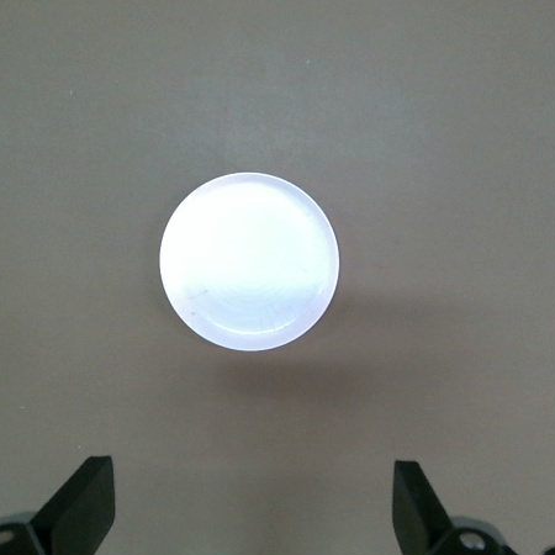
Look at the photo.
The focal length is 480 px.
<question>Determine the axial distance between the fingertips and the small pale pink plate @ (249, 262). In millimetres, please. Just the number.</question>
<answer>352</answer>
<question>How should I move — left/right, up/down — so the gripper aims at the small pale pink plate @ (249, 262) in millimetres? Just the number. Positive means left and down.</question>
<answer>(28, -58)</answer>
